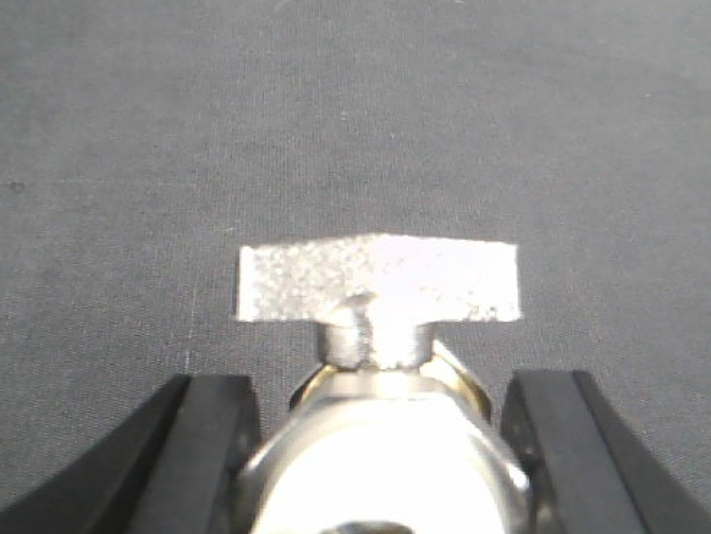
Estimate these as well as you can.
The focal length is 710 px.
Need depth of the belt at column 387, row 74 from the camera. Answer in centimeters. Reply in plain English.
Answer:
The distance from the camera to the belt at column 387, row 74 is 52.6 cm.
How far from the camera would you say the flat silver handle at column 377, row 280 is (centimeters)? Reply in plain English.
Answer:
The distance between the lens and the flat silver handle at column 377, row 280 is 10.2 cm.
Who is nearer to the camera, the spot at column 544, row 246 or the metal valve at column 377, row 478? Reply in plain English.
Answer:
For the spot at column 544, row 246 versus the metal valve at column 377, row 478, closer to the camera is the metal valve at column 377, row 478.
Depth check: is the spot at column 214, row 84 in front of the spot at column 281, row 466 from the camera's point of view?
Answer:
No
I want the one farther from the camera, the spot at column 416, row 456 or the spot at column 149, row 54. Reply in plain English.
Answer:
Between the spot at column 416, row 456 and the spot at column 149, row 54, the greater distance from the camera belongs to the spot at column 149, row 54.
